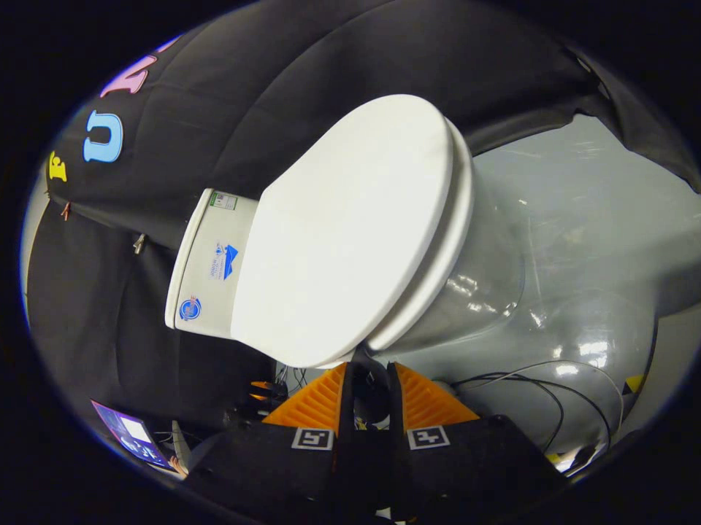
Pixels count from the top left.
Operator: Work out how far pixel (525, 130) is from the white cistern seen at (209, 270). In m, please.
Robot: 0.758 m.
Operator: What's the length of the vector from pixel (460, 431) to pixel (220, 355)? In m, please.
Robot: 1.345 m.
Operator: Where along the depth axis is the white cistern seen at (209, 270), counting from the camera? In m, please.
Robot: 0.428 m.
